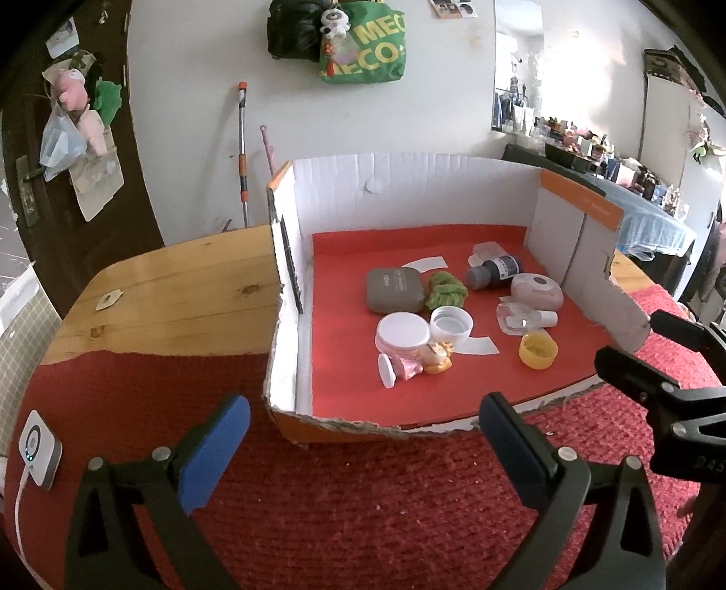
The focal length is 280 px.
Checking: how far is the surface at [495, 125] from my camera right now in meters?
=> 1.006
How far away does the surface at [502, 316] sit from the point where this was shot in meters?
=> 0.210
For this image, determine the depth of the surface at [443, 196]. (Unit: meters)
=> 0.265
closer one? the surface at [293, 246] / the surface at [261, 201]
=> surface at [293, 246]
